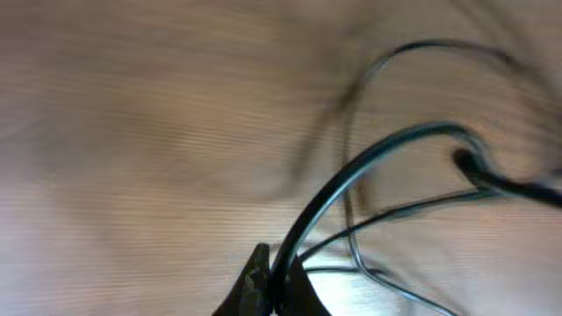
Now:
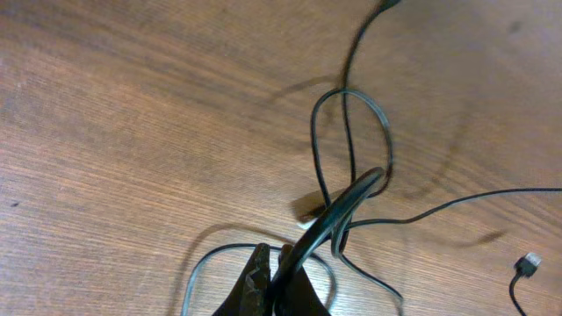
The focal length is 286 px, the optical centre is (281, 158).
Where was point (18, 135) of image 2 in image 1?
out of view
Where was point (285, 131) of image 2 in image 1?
[266, 93]
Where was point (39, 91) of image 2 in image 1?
out of view
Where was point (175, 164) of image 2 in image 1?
[118, 176]
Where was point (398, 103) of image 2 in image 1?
[408, 24]
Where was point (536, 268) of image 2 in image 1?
out of view
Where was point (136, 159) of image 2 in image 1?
[56, 182]
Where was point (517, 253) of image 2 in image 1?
out of view
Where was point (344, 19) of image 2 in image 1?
out of view
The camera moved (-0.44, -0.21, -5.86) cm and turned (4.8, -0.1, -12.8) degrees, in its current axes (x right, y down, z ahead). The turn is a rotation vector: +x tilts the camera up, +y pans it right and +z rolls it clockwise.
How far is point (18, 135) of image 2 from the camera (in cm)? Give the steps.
Match in image 1: out of view, so can't triangulate
Depth by eye ≈ 15.3 cm
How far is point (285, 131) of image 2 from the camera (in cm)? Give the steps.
Match in image 1: (266, 93)
Lens distortion: small
Corrected for the turn = (266, 93) rotated by (-4.8, 0.1, 12.8) degrees = (279, 116)
Parallax in y = 116 − 131 = -15 px
Pixels from centre = 116 − 158 = -42 px
Depth = (focal length × move down − pixels from centre × move ahead) ÷ parallax = (286 × (-0.21) − (-42) × (-5.86)) ÷ (-15) = (-60.06 − 246.12) ÷ (-15) = -306.18 ÷ (-15) = 20.4 cm
